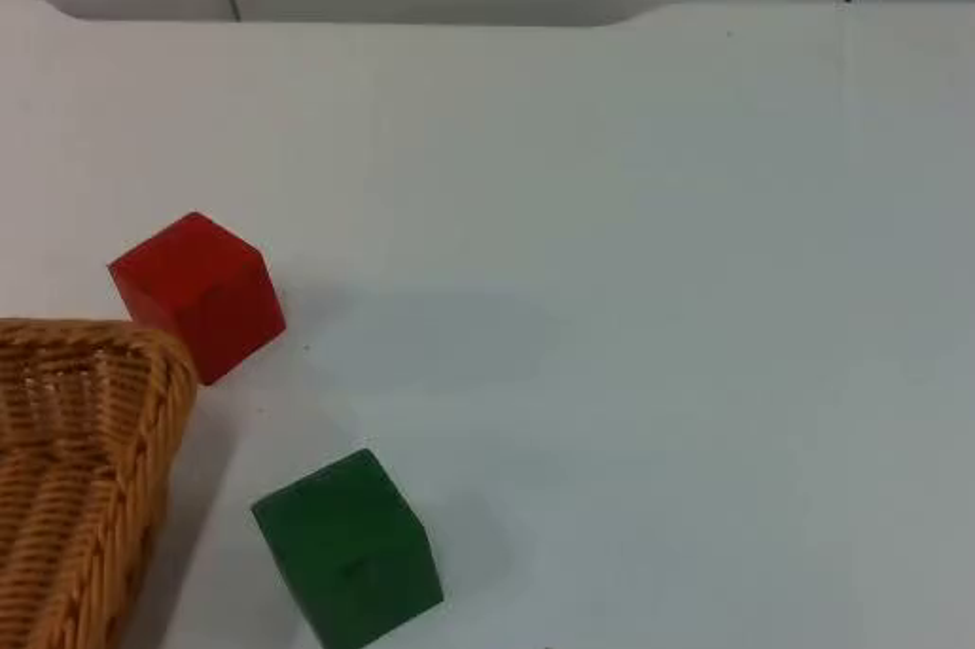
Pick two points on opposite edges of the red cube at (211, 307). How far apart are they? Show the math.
Actual size ≈ 6.6 cm
Endpoints: (158, 234), (246, 354)
Size in the image = sqrt((246 - 158)^2 + (354 - 234)^2) = 149 px
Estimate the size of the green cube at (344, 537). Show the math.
Actual size ≈ 6.6 cm
Endpoints: (310, 476), (394, 626)
Size in the image = sqrt((394 - 310)^2 + (626 - 476)^2) = 172 px
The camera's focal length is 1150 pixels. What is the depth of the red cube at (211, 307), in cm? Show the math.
Distance = focal length * actual size / size in the image = 1150 * 6.6 / 149 = 50.9 cm
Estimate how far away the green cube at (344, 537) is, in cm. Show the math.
Distance = focal length * actual size / size in the image = 1150 * 6.6 / 172 = 44.1 cm
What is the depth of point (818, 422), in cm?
51.3
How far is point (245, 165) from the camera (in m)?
0.648
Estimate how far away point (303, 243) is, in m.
0.603
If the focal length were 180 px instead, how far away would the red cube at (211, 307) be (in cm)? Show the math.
Distance = focal length * actual size / size in the image = 180 * 6.6 / 149 = 8.0 cm
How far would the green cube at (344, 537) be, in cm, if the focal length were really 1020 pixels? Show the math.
Distance = focal length * actual size / size in the image = 1020 * 6.6 / 172 = 39.1 cm
